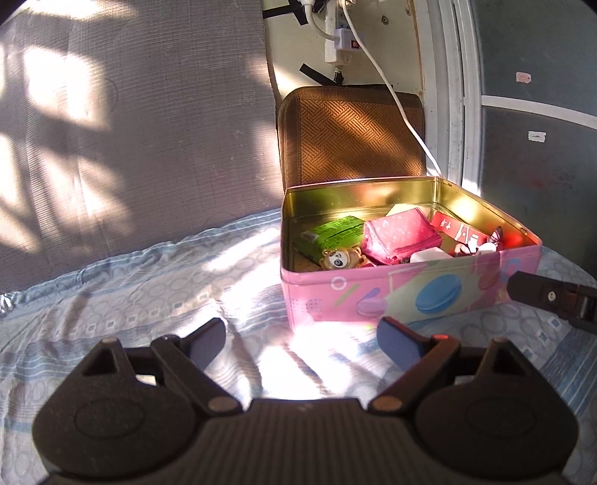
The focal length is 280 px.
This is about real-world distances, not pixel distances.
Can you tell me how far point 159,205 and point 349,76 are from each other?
17.26 inches

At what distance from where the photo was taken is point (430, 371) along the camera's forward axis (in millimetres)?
72

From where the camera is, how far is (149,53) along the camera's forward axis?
306 mm

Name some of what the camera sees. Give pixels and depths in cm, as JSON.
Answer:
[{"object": "pink pouch", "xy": [399, 235], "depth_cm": 35.4}, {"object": "red carton", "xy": [459, 231], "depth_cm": 31.8}, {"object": "patterned bedsheet", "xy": [149, 299], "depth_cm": 33.9}, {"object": "green packet", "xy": [332, 233], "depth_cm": 39.4}, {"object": "small panda charm", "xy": [340, 259], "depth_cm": 32.7}, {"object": "pink tin", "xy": [410, 295], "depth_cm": 24.2}]

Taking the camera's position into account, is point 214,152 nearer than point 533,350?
No

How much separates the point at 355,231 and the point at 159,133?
1.156 ft

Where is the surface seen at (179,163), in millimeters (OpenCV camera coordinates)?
(-210, -156, 415)

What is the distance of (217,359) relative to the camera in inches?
9.39

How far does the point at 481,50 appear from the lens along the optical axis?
1.219 ft

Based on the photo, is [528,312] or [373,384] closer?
[373,384]

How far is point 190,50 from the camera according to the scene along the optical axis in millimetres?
335

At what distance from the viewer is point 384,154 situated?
21.69 inches

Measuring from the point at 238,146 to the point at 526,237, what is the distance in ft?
1.51

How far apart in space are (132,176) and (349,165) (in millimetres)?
407

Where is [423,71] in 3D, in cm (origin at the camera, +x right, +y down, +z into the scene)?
(28.7, -44.9, 51.8)

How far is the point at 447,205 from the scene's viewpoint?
1.581 feet

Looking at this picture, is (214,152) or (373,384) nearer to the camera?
(373,384)

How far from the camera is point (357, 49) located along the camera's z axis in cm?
38.9
